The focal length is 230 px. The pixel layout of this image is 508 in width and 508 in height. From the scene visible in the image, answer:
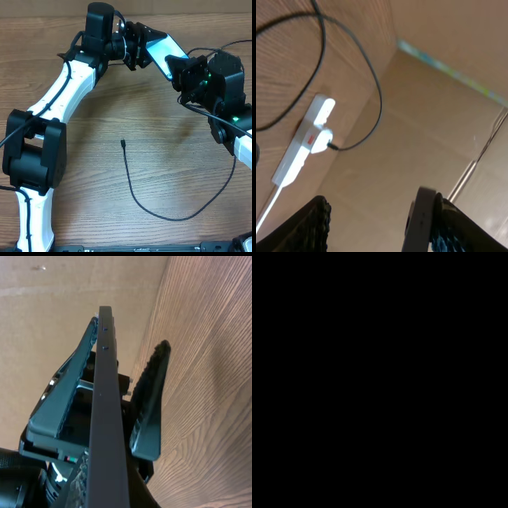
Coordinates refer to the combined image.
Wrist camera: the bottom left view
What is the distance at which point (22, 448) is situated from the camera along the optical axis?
0.157 metres

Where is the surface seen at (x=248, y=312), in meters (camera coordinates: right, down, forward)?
(0.155, -0.088, 0.294)

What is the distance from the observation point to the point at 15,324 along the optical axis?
41.4 cm

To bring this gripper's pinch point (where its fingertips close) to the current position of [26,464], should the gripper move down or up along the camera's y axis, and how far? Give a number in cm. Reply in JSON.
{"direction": "down", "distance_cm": 4.3}

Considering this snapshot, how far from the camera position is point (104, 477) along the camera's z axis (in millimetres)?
60

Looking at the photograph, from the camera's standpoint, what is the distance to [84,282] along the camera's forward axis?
397mm

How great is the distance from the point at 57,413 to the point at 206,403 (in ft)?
1.045

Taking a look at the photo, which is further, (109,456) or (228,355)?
(228,355)

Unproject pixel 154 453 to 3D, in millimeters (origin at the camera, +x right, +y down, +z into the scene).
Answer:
(19, 49, 157)

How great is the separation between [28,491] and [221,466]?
331 mm

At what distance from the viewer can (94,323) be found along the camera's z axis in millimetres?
142

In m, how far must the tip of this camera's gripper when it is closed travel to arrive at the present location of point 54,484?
0.124

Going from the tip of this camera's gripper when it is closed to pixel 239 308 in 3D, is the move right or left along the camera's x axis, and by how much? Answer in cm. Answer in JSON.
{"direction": "right", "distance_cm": 15.4}

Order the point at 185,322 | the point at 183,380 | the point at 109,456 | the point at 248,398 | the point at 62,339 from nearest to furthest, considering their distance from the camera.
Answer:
the point at 109,456, the point at 248,398, the point at 185,322, the point at 183,380, the point at 62,339

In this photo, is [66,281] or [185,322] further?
[185,322]

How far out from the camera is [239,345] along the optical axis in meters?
0.316

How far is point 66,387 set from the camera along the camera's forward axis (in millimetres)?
143

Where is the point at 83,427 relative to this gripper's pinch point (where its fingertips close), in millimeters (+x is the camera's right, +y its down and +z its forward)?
(-25, -2, 68)

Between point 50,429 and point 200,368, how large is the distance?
0.313 m

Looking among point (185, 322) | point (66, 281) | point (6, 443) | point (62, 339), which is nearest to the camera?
point (66, 281)

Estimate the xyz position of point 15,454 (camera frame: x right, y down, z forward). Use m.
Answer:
(-0.107, 0.070, 0.213)

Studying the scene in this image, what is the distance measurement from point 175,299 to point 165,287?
1.51 inches

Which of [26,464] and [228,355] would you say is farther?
[228,355]

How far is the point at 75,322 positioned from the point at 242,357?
313 mm

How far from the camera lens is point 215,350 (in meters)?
0.358

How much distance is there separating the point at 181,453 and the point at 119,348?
0.288 metres

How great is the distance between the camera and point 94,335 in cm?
14.2
